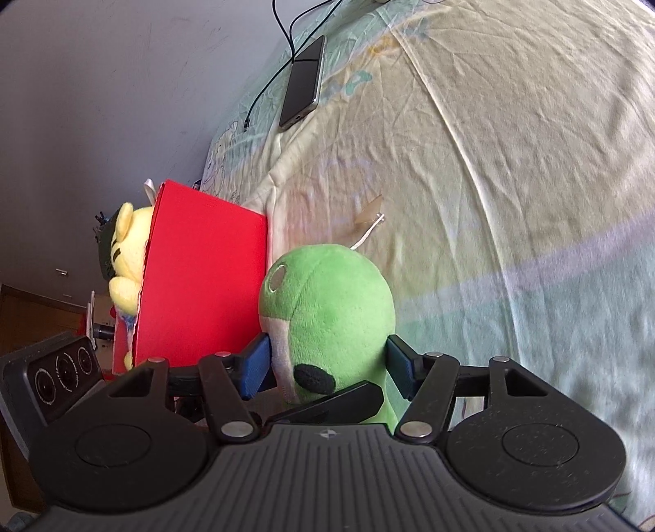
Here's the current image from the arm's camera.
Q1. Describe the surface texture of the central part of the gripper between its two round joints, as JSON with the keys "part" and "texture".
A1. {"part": "central part of the gripper", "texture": "ridged with parallel lines"}

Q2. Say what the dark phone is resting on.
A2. The phone is resting on the pale, multicoloured fabric.

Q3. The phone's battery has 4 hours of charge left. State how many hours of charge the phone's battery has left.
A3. The phone's battery has 4 hours of charge left.

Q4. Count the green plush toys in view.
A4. There is one green plush toy.

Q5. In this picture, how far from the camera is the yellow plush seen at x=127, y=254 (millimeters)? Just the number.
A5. 221

